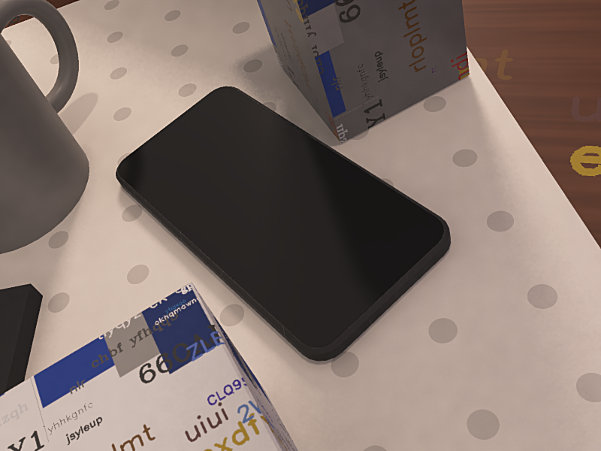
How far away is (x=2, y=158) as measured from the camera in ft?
1.003

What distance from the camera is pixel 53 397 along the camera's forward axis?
19.1cm

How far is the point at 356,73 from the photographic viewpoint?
0.987 ft

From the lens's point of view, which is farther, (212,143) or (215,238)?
(212,143)

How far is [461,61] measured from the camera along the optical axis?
1.056 feet

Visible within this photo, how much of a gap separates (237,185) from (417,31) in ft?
0.328

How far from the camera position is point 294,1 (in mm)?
270

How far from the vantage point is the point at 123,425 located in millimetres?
180

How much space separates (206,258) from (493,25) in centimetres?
18.0

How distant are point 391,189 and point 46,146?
156 millimetres

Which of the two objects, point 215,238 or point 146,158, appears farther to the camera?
point 146,158

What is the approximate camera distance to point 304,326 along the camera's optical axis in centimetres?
26.1

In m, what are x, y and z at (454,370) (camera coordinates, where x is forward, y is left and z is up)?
(0.245, -0.052, -0.049)

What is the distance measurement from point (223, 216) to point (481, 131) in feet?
0.378

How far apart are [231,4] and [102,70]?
83 mm

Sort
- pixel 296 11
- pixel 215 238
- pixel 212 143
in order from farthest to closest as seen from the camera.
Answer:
pixel 212 143
pixel 215 238
pixel 296 11

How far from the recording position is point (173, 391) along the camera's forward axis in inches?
7.18

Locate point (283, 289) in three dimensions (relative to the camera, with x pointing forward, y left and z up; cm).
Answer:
(27.4, 0.6, -2.4)

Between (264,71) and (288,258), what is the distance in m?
0.129

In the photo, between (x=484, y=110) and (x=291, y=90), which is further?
(x=291, y=90)

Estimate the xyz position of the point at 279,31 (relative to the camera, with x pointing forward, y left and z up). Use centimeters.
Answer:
(32.5, 0.9, 8.7)

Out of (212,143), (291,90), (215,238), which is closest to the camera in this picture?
(215,238)

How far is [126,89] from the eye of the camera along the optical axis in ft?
1.289
